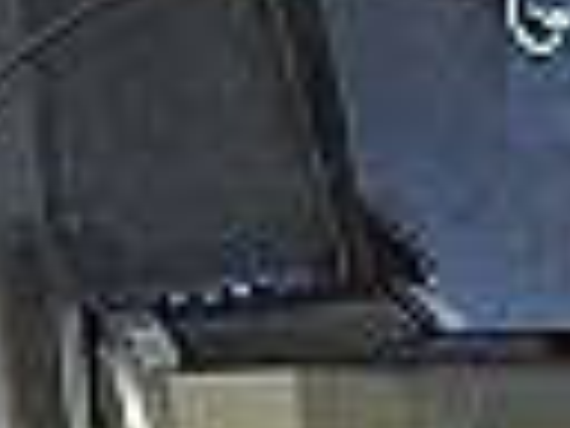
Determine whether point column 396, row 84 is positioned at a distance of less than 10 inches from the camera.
no
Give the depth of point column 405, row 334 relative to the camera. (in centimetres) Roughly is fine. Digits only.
39
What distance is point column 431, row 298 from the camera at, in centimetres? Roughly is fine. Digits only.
42
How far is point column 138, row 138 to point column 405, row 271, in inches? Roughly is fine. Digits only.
7
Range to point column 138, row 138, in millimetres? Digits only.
485
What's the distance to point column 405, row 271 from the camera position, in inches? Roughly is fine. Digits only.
20
